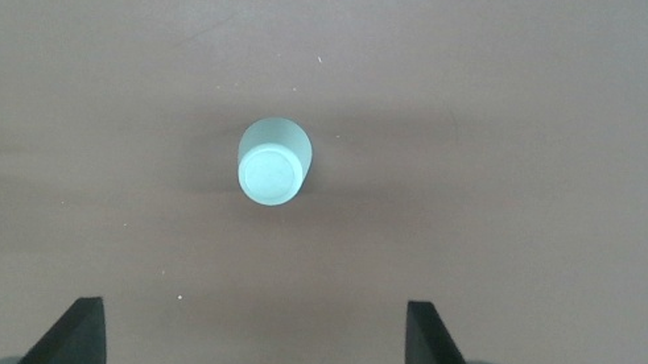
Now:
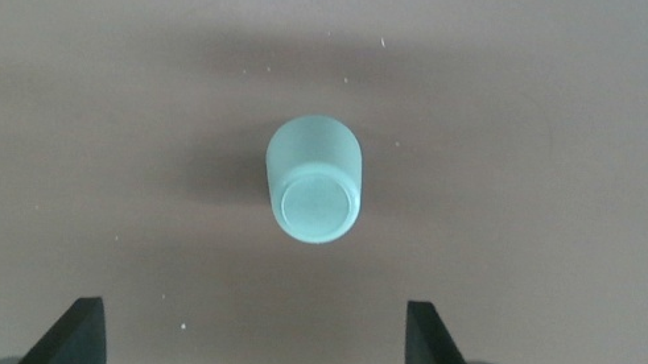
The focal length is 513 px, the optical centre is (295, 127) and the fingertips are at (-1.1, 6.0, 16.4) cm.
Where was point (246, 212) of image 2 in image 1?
[226, 198]
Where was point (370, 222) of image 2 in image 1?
[323, 199]
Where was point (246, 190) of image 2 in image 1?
[225, 179]
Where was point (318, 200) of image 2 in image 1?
[271, 171]
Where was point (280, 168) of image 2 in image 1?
[244, 151]
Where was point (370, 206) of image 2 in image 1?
[322, 185]
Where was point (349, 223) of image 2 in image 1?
[296, 187]
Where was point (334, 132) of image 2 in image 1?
[285, 125]
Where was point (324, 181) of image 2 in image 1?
[275, 156]
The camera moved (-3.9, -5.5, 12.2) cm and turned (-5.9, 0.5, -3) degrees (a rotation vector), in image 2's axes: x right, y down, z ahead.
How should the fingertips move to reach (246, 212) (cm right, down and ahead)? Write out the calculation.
Match in image 1: (226, 198)
Lens distortion: small
Without the rotation = (226, 198) rotated by (5.9, -0.5, 3) degrees = (220, 141)
Disparity in y = 141 - 212 = -71 px
Pixels from centre = 141 - 127 = 14 px
Depth = (focal length · move down - pixels from centre · move ahead) / disparity = (513 · (-5.5) - 14 · 12.2) / (-71) = (-2821.5 - 170.8) / (-71) = -2992.3 / (-71) = 42.1 cm
Right of the camera = (x - centre x) · depth / focal length = (246 - 295) · 42.1 / 513 = -4.0 cm
Down from the camera = (y - centre y) · depth / focal length = (212 - 127) · 42.1 / 513 = 7.0 cm
Offset = (right, down, depth) - fingertips = (-4.0, 7.0, 42.1) - (-1.1, 6.0, 16.4) = (-2.9, 1.0, 25.7) cm
Between the fingers? no
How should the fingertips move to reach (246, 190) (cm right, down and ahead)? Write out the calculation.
Match in image 1: (225, 179)
Lens distortion: small
Without the rotation = (225, 179) rotated by (5.9, -0.5, 3) degrees = (220, 122)
Disparity in y = 122 - 190 = -68 px
Pixels from centre = 122 - 127 = -5 px
Depth = (focal length · move down - pixels from centre · move ahead) / disparity = (513 · (-5.5) - (-5) · 12.2) / (-68) = (-2821.5 - (-61)) / (-68) = -2760.5 / (-68) = 40.6 cm
Right of the camera = (x - centre x) · depth / focal length = (246 - 295) · 40.6 / 513 = -3.9 cm
Down from the camera = (y - centre y) · depth / focal length = (190 - 127) · 40.6 / 513 = 5.0 cm
Offset = (right, down, depth) - fingertips = (-3.9, 5.0, 40.6) - (-1.1, 6.0, 16.4) = (-2.8, -1.0, 24.2) cm
Between the fingers? no
